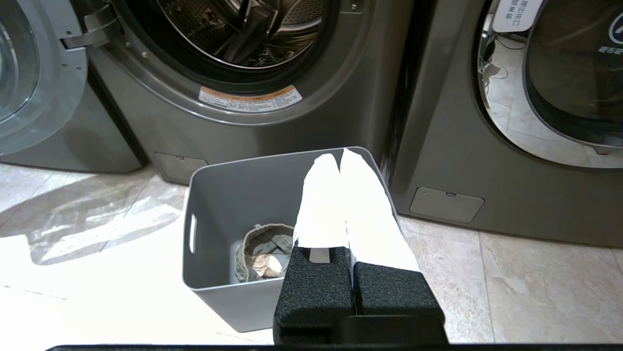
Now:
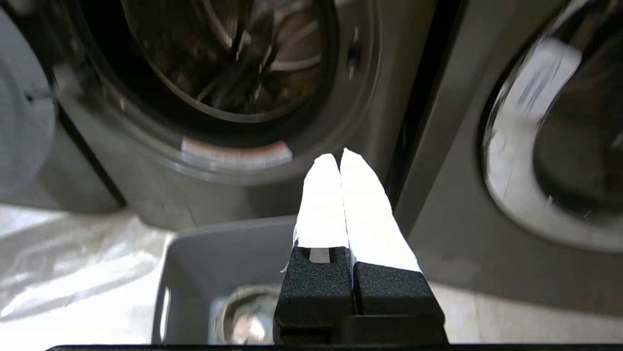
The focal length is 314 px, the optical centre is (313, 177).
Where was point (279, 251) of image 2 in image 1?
[292, 189]
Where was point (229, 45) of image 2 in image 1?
[237, 7]
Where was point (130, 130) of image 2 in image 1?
[152, 80]
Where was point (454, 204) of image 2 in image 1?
[454, 134]
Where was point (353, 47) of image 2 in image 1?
out of view
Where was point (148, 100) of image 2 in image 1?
[167, 50]
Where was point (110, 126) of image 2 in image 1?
[134, 76]
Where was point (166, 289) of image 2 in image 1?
[192, 215]
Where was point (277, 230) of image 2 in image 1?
[289, 160]
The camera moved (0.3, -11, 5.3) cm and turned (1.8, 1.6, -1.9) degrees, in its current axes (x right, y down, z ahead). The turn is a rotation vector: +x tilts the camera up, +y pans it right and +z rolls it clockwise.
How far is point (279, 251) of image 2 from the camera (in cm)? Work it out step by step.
Match in image 1: (292, 189)
Lens distortion: small
With the camera's turn undone = (292, 189) rotated by (-1.8, -1.6, 1.9) degrees = (283, 198)
Disparity in y = 198 - 251 = -53 px
Pixels from centre = 198 - 177 = 21 px
Depth = (focal length * move down - pixels from centre * move ahead) / disparity = (314 * (-11) - 21 * 5.3) / (-53) = (-3454 - 111.3) / (-53) = -3565.3 / (-53) = 67.3 cm
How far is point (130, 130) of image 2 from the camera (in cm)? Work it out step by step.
Match in image 1: (152, 80)
Lens distortion: small
With the camera's turn undone = (152, 80) rotated by (-1.8, -1.6, 1.9) degrees = (146, 84)
Disparity in y = 84 - 130 = -46 px
Pixels from centre = 84 - 177 = -93 px
Depth = (focal length * move down - pixels from centre * move ahead) / disparity = (314 * (-11) - (-93) * 5.3) / (-46) = (-3454 - (-492.9)) / (-46) = -2961.1 / (-46) = 64.4 cm
